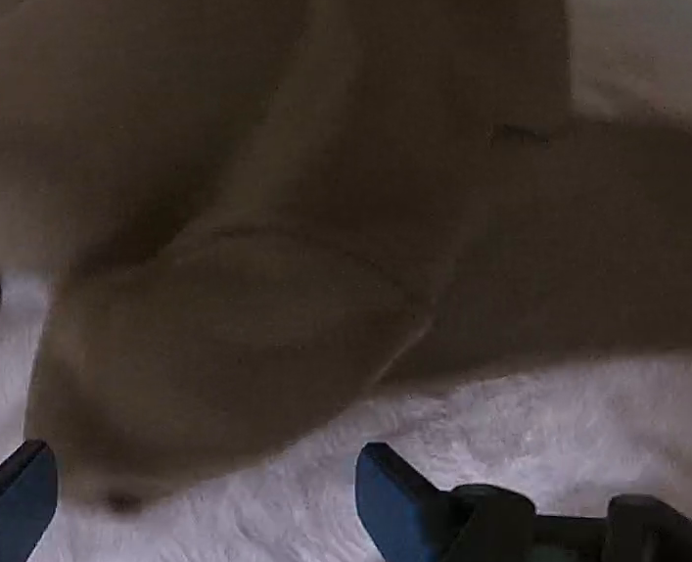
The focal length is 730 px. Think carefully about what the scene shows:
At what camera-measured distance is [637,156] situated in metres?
0.248

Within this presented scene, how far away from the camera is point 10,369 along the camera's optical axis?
0.709 feet

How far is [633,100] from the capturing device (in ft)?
0.875

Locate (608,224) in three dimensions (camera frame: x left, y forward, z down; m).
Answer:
(-0.087, 0.232, -0.018)

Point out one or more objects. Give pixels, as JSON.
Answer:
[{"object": "brown garment", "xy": [270, 125]}]

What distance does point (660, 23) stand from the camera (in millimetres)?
296

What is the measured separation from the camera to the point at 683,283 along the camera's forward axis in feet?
0.723

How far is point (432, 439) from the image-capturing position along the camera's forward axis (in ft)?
0.652

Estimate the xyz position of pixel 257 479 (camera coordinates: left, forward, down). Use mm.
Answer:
(23, 191, 53)

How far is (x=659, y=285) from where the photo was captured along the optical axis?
22.0 cm

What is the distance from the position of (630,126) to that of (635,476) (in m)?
0.130

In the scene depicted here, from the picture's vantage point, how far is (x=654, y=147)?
250 millimetres
